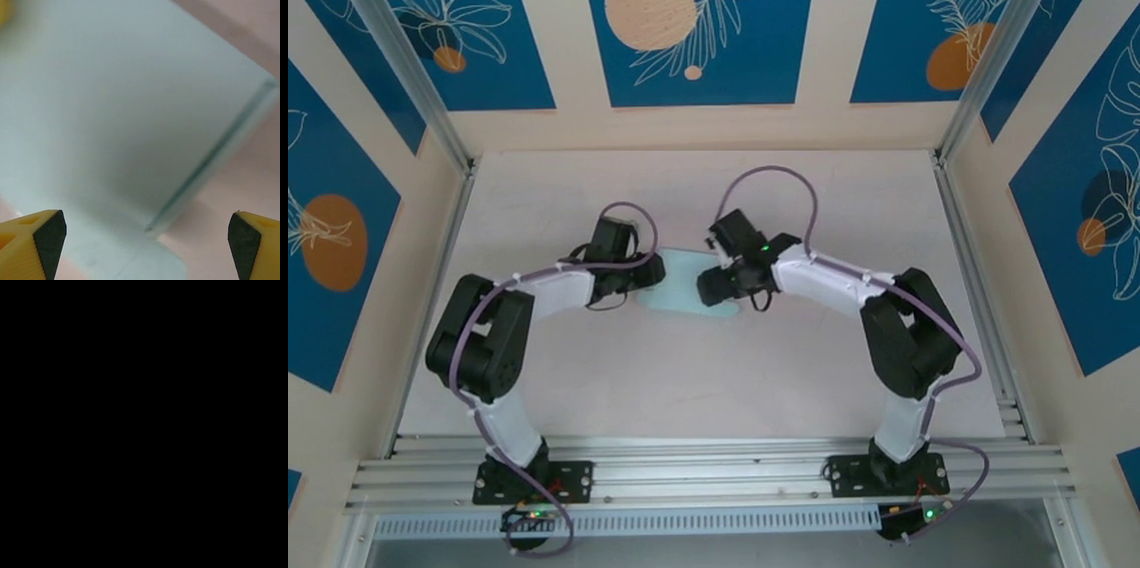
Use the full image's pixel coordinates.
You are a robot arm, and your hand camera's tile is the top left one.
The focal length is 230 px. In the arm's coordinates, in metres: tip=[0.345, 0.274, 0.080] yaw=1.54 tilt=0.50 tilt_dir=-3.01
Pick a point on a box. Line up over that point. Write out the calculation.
Box: pixel (104, 105)
Going straight down, the gripper lands at: (154, 191)
Offset right in the image ≈ -0.036 m
Offset up in the image ≈ 0.059 m
Image right, in the arm's axes = (cos(yaw), sin(yaw)) = (cos(1.54), sin(1.54)) = (0.031, 1.000)
Image up, in the arm's axes = (-sin(yaw), cos(yaw)) = (-1.000, 0.031)
Move = offset right × image right + offset up × image up = -0.036 × (0.031, 1.000) + 0.059 × (-1.000, 0.031) = (-0.060, -0.034) m
Target = tip + move = (0.345, 0.274) + (-0.060, -0.034) = (0.285, 0.240) m
Length of the move = √((-0.060)² + (-0.034)²) = 0.069 m
Already lined up (within 0.02 m)? 0.069 ≥ 0.02, so no
